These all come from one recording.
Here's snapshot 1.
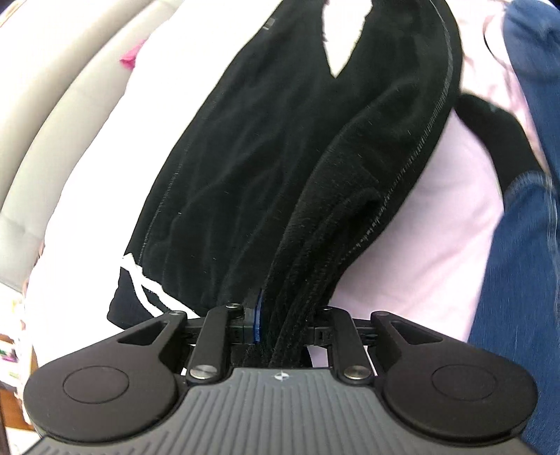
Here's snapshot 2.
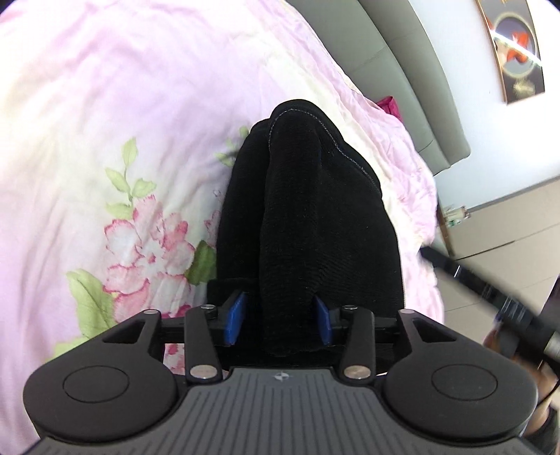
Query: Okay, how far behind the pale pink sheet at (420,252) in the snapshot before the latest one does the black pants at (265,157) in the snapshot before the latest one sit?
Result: by 4.0in
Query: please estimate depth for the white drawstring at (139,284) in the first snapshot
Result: Around 11.9in.
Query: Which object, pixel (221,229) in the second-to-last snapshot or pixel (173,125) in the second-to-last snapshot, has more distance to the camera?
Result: Pixel (173,125) in the second-to-last snapshot, it's more distant.
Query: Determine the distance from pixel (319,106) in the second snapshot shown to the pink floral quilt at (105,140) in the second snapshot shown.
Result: Looks like 18.4in.
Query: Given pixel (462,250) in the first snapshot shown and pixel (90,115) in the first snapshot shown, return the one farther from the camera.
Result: The farther one is pixel (90,115) in the first snapshot shown.
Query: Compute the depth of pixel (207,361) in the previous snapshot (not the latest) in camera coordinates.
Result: Maybe 2.5in.
